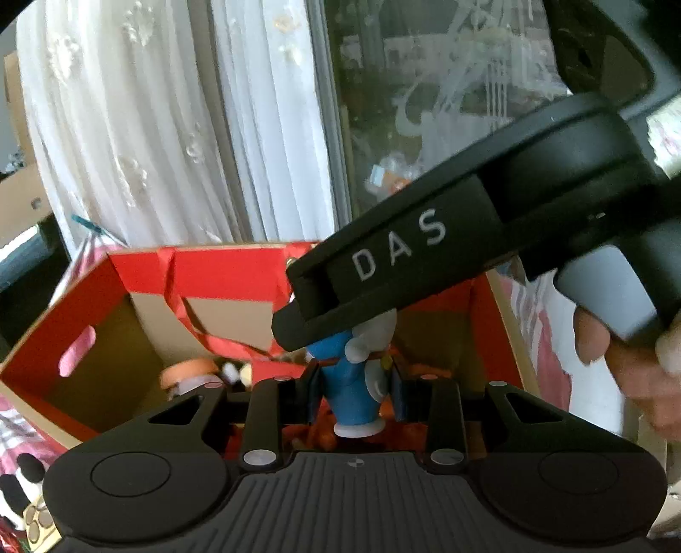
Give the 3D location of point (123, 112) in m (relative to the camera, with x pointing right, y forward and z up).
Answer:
(-0.374, 0.354, 0.288)

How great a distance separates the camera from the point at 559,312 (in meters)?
0.518

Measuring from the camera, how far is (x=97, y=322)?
1.111 ft

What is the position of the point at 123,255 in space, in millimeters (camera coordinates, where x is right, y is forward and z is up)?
(-319, 354, 48)

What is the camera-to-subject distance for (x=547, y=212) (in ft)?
0.138

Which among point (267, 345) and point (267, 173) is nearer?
point (267, 345)

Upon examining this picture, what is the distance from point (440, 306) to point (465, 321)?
1.37 inches

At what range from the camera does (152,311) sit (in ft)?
1.339

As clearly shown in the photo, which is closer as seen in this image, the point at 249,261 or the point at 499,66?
the point at 249,261

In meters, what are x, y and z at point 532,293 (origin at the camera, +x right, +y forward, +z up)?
(0.339, 0.538, -0.007)

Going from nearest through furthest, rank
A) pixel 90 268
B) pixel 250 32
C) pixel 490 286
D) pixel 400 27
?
pixel 490 286 → pixel 90 268 → pixel 250 32 → pixel 400 27

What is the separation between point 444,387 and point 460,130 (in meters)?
0.758

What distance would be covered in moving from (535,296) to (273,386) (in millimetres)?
578

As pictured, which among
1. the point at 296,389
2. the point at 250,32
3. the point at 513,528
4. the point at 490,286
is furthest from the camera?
the point at 250,32

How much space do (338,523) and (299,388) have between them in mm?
68

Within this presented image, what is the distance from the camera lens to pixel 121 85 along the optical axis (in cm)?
32.6

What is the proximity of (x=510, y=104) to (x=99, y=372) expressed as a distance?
3.090ft

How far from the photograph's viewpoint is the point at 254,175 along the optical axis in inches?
27.91

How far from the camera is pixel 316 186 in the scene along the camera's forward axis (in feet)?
2.391

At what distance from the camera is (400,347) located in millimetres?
373

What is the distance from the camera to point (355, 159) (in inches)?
37.85

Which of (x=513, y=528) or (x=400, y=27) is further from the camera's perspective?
(x=400, y=27)

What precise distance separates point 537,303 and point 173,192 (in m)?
0.708
